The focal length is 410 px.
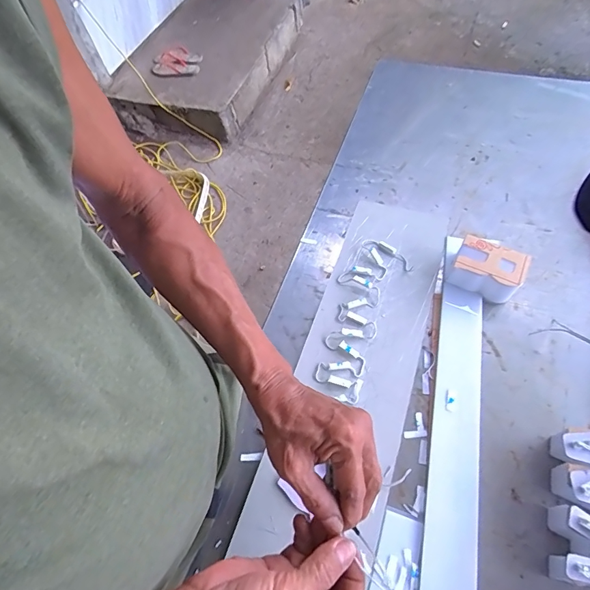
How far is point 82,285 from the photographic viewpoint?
9.81 inches

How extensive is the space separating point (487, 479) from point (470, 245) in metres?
0.278

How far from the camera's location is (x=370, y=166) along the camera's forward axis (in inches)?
26.31

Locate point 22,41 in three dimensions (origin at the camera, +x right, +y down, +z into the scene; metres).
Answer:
(-0.132, -0.122, 0.197)

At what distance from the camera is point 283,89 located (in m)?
2.081

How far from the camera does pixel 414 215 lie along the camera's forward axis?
1.999 ft

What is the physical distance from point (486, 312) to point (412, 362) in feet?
0.418

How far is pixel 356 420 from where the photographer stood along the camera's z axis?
32.2cm

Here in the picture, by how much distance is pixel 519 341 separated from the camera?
19.77 inches

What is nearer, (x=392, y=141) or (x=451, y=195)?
(x=451, y=195)

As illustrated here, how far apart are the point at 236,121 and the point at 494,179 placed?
4.813 ft

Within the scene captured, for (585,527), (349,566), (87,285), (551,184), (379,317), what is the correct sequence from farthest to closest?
(551,184)
(379,317)
(585,527)
(349,566)
(87,285)

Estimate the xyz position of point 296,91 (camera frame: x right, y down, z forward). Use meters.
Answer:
(0.005, -1.018, 2.039)

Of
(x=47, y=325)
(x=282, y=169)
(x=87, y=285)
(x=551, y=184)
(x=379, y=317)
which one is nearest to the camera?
(x=47, y=325)

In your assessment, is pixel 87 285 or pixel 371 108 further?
pixel 371 108

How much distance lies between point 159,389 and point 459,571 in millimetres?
336

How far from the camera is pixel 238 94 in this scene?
6.057ft

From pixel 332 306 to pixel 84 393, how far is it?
35.9 cm

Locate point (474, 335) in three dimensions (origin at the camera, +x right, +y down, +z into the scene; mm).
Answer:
(217, 49, 494)

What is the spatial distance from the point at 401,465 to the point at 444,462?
0.044 metres

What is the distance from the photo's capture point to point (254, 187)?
5.621ft

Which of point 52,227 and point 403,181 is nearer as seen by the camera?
point 52,227

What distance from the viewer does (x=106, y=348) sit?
0.263 meters
